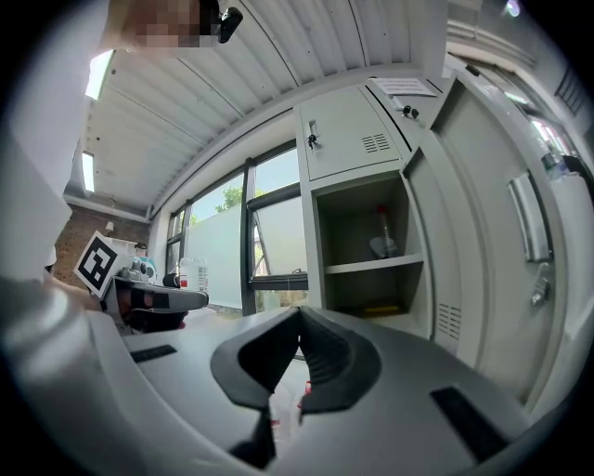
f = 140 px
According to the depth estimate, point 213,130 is 1.37 m from the camera.
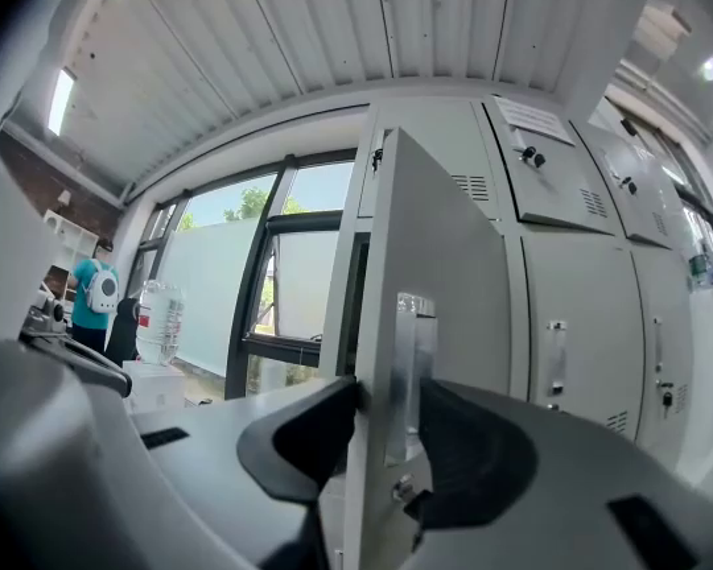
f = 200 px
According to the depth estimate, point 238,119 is 1.39 m from the camera.
